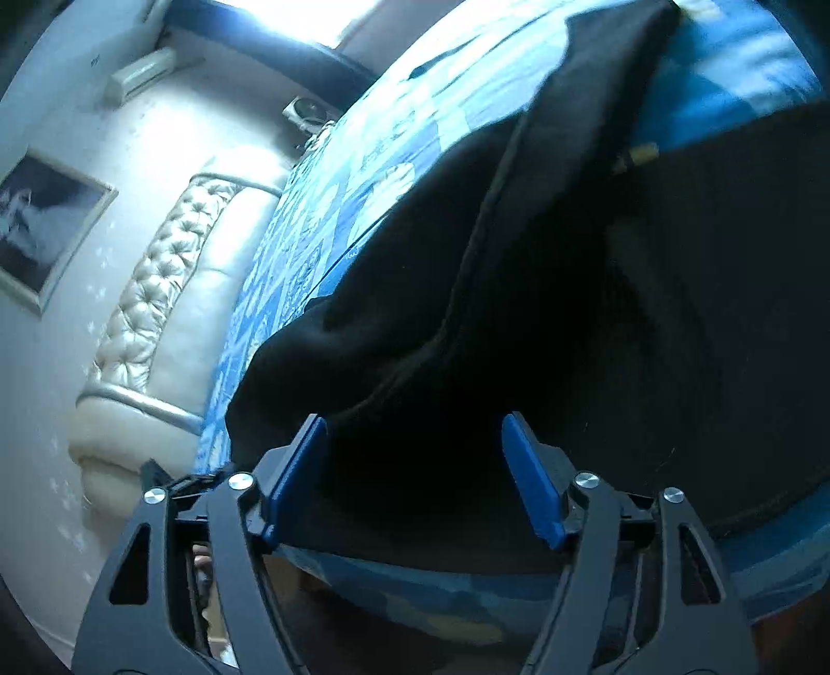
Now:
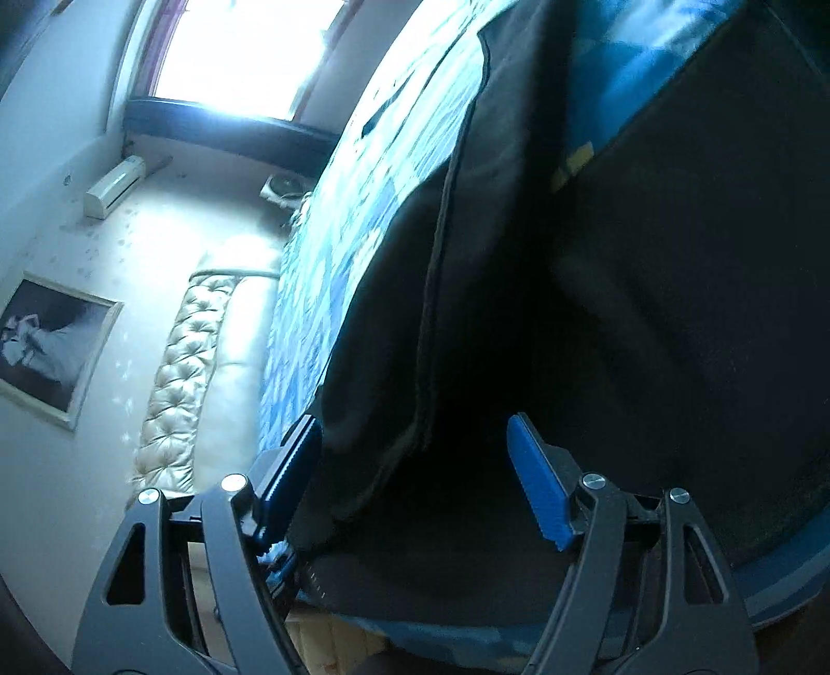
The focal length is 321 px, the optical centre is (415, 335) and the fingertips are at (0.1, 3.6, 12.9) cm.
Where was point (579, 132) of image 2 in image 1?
[646, 133]
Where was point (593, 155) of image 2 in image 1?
[657, 156]
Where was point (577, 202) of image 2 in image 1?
[635, 188]
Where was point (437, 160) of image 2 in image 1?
[495, 114]
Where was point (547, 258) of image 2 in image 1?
[599, 225]
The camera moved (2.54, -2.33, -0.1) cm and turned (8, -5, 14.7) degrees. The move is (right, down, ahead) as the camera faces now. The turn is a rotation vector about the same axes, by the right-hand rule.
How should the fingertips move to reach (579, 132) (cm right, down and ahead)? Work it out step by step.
Same point in image 1: (646, 133)
Lens distortion: too large to triangulate
Estimated depth ~ 12.7 cm
Right of the camera ~ 8.6 cm
Down from the camera ~ -10.7 cm
Offset = (right, down, depth) - fingertips = (8.6, -10.7, 12.7) - (0.1, 3.6, 12.9) = (8.5, -14.3, -0.2) cm
Between the fingers? no
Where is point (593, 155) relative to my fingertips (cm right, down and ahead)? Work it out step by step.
Same point in image 1: (657, 156)
Lens distortion: too large to triangulate
Estimated depth ~ 11.8 cm
Right of the camera ~ 8.5 cm
Down from the camera ~ -8.6 cm
Offset = (right, down, depth) - fingertips = (8.5, -8.6, 11.8) - (0.1, 3.6, 12.9) = (8.4, -12.2, -1.1) cm
Between the fingers? no
